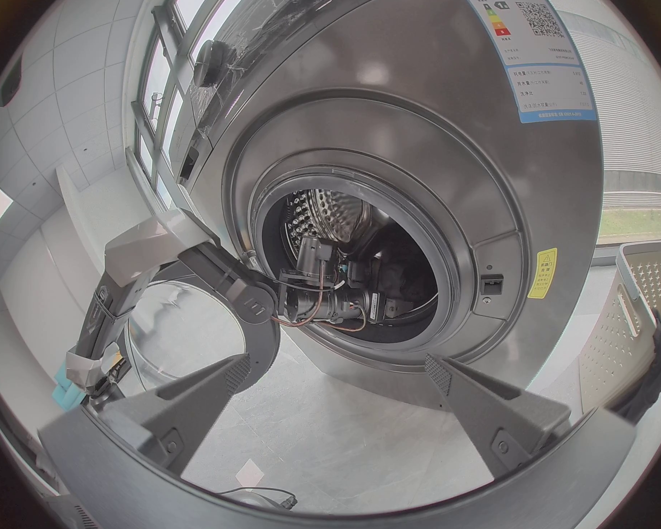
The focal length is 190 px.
how far away is the surface at (x=495, y=170) from the camera in this shot
Measure in cm.
9.1 cm.
How far does the surface at (x=327, y=400) lie from the point of view of this shot (cm)?
55.3 cm.
How far back from the lens is the surface at (x=254, y=149) (cm)?
18.7 cm.
Which of the surface at (x=417, y=421) and the surface at (x=280, y=194) is the camera farther from?
The surface at (x=417, y=421).
depth of the surface at (x=228, y=143)
Measure in cm.
19.2 cm.
How far away does the surface at (x=309, y=367) sit from the point where this was shot (cm)?
70.7 cm.
how far between the surface at (x=417, y=421) and the surface at (x=309, y=367)
Measure in cm.
45.3 cm.
